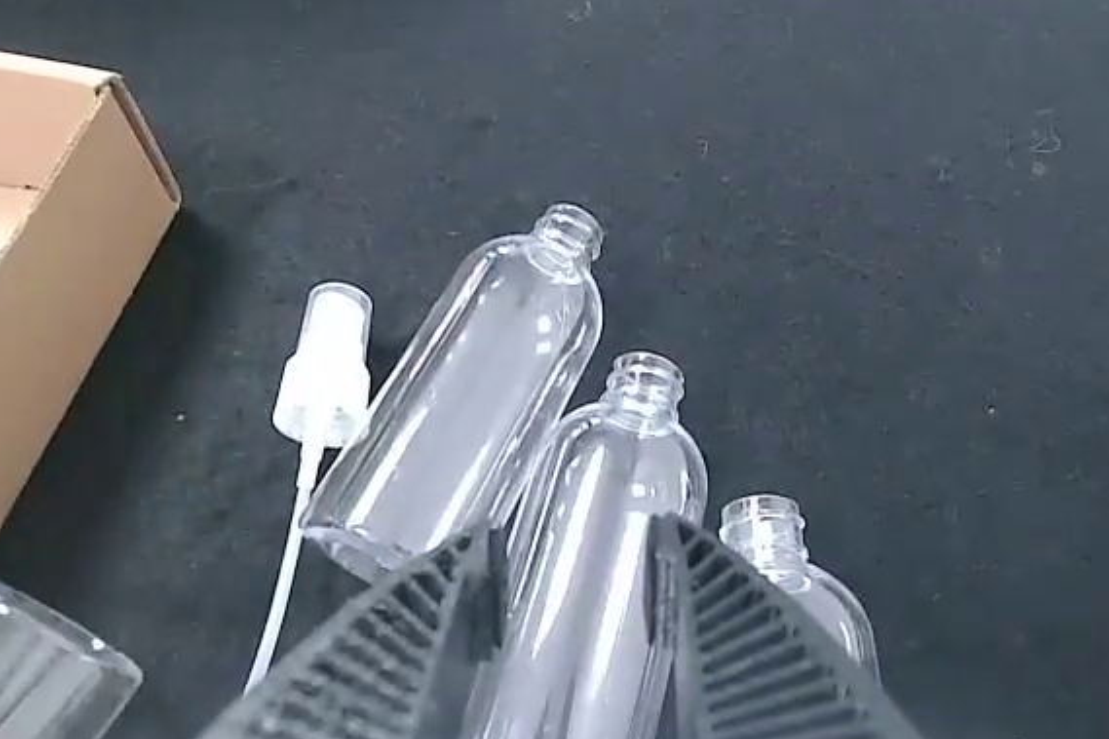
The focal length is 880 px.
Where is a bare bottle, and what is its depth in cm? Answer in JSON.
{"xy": [763, 525], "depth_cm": 18.5}
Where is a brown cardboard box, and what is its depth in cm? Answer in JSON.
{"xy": [75, 197], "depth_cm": 21.0}
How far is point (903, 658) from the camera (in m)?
0.20
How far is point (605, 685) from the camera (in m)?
0.17
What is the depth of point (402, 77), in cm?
27.3
